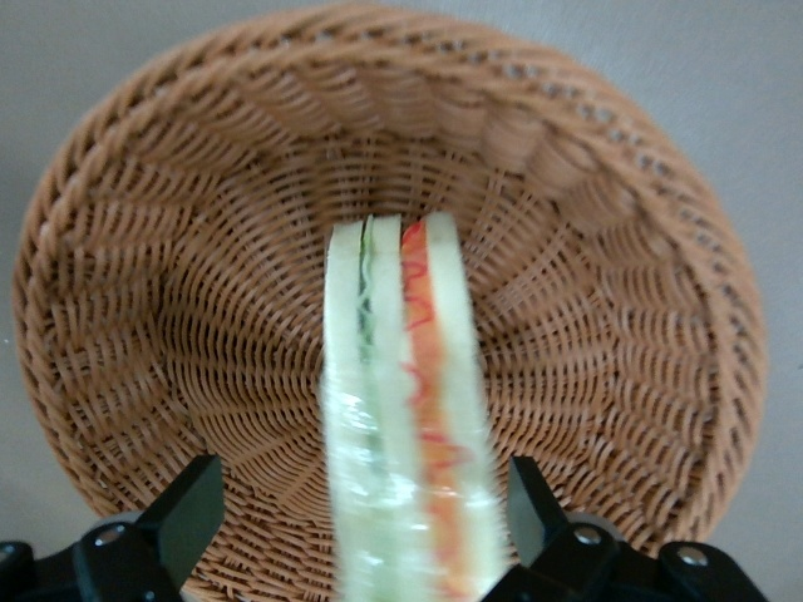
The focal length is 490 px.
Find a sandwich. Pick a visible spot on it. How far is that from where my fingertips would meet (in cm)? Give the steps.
Where the fingertips would meet: at (368, 463), depth ~ 16.3 cm
Sandwich: at (399, 375), depth ~ 16.2 cm
Forward = object depth - fingertip depth = 16.2 - 16.3 = -0.1 cm
Right of the fingertips ~ 1.0 cm
Down from the fingertips ~ -3.0 cm
Straight-line distance = sqrt(forward**2 + right**2 + down**2) = sqrt((-0.1)**2 + 1.0**2 + (-3.0)**2) = 3.2 cm
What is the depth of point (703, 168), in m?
0.192
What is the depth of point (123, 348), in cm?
22.9
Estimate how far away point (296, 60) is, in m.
0.144
